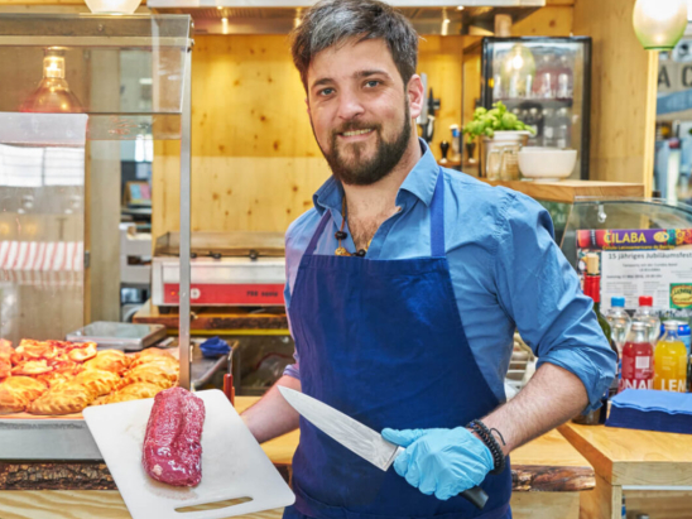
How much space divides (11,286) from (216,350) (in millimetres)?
1313

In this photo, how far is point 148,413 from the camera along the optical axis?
5.91 feet

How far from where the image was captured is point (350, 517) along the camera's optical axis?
160 centimetres

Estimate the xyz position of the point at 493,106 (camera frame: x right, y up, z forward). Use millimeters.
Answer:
(822, 855, 4773)

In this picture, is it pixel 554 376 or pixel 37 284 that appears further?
pixel 37 284

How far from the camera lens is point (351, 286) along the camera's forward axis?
63.1 inches

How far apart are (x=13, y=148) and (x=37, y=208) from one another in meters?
0.16

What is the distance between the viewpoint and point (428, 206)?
162 centimetres

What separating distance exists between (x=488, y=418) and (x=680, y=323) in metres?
1.28

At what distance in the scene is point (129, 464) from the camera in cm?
164

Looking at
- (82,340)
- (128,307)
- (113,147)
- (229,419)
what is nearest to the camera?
(229,419)

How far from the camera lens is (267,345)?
4489 mm

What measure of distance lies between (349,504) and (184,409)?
396mm

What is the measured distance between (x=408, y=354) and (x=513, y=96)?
3531 mm

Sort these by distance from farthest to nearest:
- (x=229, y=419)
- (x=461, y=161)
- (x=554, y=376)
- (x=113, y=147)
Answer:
(x=113, y=147) → (x=461, y=161) → (x=229, y=419) → (x=554, y=376)

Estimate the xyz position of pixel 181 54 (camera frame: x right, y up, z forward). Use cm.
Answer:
(-35, 44, 181)

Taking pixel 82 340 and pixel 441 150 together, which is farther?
pixel 441 150

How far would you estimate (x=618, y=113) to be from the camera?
186 inches

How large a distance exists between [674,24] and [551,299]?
2.04m

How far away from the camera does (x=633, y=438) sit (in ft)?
7.08

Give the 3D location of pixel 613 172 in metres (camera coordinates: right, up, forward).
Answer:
(1.49, 0.49, 4.79)

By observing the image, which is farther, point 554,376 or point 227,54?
point 227,54

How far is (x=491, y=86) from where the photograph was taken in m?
4.75
